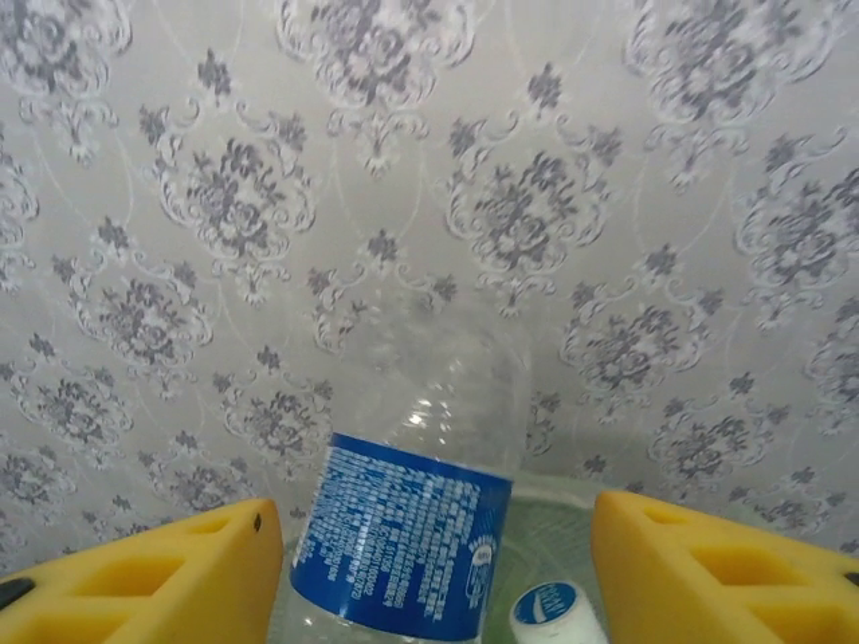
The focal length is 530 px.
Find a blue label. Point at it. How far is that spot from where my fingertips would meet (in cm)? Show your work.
Where the fingertips would meet: at (437, 521), depth ≈ 9.3 cm
Blue label: at (544, 603), depth ≈ 19.1 cm
Forward = object depth - fingertip depth = 19.1 - 9.3 = 9.8 cm
Right of the fingertips ≈ 4.0 cm
Down from the fingertips ≈ 6.8 cm
Straight-line distance = sqrt(forward^2 + right^2 + down^2) = sqrt(9.8^2 + 4.0^2 + 6.8^2) = 12.6 cm
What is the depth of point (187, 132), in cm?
19.5
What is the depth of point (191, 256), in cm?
22.7
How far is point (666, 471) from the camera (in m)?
0.293
